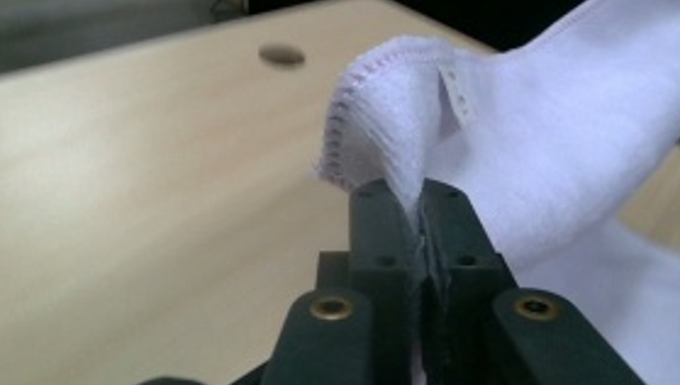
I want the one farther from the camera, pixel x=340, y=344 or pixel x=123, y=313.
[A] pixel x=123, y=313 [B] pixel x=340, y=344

A

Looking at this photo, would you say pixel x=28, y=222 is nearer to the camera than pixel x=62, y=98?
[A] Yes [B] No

A

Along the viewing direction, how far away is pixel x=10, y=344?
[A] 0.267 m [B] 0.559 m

A

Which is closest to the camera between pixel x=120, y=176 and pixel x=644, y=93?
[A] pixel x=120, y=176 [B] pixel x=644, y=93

B

